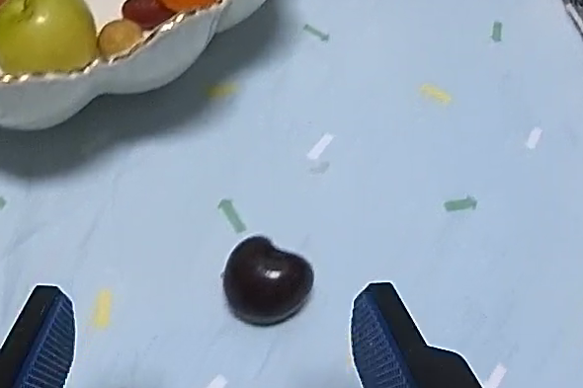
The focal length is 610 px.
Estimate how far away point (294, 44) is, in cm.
29.1
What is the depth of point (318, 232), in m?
0.225
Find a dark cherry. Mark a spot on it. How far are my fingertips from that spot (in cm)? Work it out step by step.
Where the fingertips would meet: pixel (215, 303), depth ≈ 12.9 cm
Dark cherry: pixel (268, 279), depth ≈ 19.3 cm
Forward = object depth − fingertip depth = 19.3 − 12.9 = 6.4 cm
Right of the fingertips ≈ 1.8 cm
Down from the fingertips ≈ 1.0 cm
Total distance = √(forward² + right² + down²) = √(6.4² + 1.8² + 1.0²) = 6.7 cm
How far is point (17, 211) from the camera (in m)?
0.242
